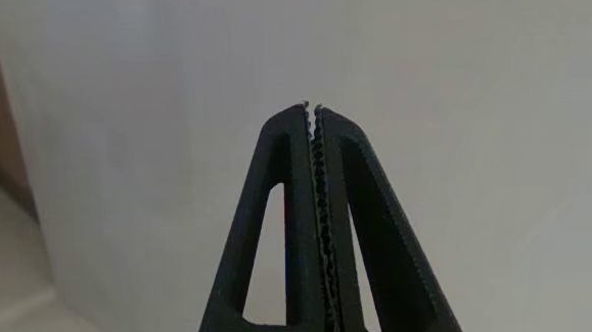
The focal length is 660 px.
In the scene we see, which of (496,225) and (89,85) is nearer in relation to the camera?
(496,225)

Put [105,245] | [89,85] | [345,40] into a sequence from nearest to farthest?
[345,40] → [89,85] → [105,245]

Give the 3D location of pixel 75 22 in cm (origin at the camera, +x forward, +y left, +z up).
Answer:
(47.6, 16.5, 10.6)

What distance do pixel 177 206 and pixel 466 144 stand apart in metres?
0.292

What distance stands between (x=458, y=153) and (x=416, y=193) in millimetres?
46

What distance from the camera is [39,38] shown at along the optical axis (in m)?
0.520

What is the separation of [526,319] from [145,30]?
29.9 centimetres

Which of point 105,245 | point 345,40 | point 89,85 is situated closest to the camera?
point 345,40

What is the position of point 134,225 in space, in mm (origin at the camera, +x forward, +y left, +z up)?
(630, 159, -58)

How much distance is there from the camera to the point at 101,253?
721 mm

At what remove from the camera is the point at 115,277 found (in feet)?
2.424

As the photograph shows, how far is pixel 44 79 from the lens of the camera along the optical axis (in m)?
0.558

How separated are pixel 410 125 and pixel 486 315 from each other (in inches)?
5.74

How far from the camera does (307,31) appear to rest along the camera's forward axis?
0.355 metres

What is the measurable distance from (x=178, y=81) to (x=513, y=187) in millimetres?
228

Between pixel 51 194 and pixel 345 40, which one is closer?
pixel 345 40

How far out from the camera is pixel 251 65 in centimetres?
39.7

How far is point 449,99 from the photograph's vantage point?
13.09 inches

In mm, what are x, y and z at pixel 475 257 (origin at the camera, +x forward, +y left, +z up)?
(395, -103, -54)

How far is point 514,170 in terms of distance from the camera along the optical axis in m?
0.337

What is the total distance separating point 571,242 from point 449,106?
3.72 inches

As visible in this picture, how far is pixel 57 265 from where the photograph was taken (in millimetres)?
834
